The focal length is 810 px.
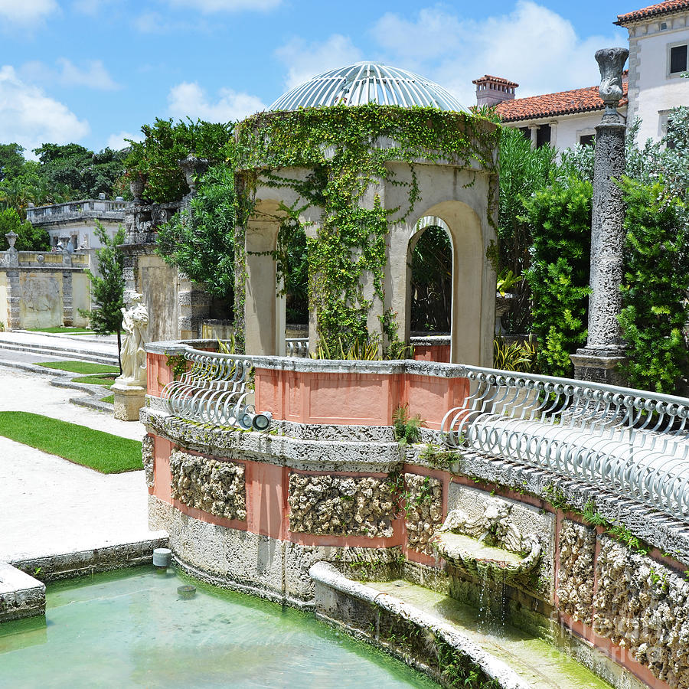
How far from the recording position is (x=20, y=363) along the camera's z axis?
91.1 feet

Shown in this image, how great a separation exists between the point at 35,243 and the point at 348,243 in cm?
4833

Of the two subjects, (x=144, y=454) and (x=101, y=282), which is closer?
(x=144, y=454)

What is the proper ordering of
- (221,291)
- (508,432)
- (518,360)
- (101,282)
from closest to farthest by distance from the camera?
(508,432) → (518,360) → (221,291) → (101,282)

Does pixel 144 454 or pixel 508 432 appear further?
pixel 144 454

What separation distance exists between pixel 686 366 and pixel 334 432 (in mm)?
6838

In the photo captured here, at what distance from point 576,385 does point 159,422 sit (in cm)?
521

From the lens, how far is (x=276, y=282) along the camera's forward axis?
1166cm

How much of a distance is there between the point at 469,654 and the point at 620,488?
1859 mm

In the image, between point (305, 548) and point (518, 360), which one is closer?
point (305, 548)

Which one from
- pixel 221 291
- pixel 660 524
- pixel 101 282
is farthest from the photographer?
pixel 101 282

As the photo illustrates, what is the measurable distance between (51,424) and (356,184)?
1004cm

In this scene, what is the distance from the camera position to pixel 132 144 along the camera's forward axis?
26.7 meters

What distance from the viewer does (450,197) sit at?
10117 millimetres

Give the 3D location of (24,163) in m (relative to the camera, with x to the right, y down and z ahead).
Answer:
(-27.84, -15.77, 70.94)

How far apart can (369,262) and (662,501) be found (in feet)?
15.6

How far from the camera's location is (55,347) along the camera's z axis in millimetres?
31375

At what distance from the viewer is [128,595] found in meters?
8.98

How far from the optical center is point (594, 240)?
1271cm

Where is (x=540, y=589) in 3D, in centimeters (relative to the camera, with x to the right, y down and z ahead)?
(175, 218, 727)

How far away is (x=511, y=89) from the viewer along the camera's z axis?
1342 inches

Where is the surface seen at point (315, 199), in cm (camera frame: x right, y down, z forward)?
(-35, -175, 980)

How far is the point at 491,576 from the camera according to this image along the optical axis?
24.1ft
